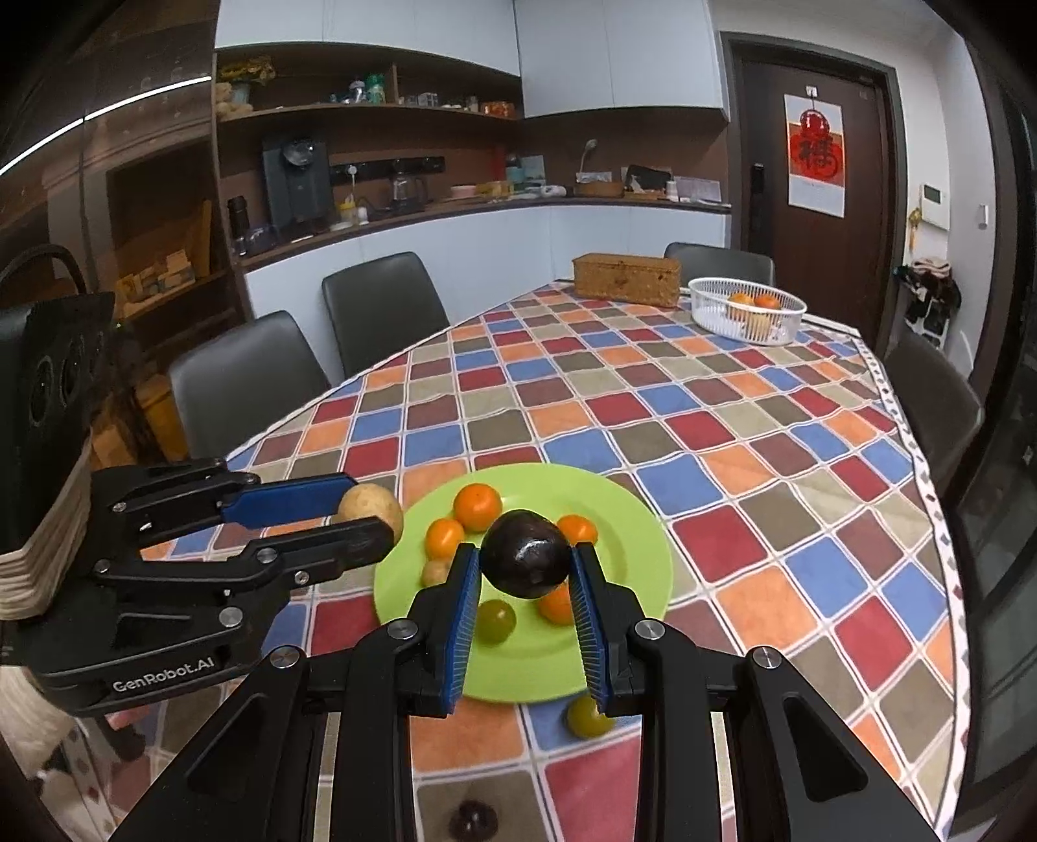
**Question:** To grasp the dark purple fruit, what opening width is needed? (in cm) Roughly is fine.
**Answer:** 3

**Question:** Which of the plate or the dark purple fruit is the shorter distance from the camera?
**Answer:** dark purple fruit

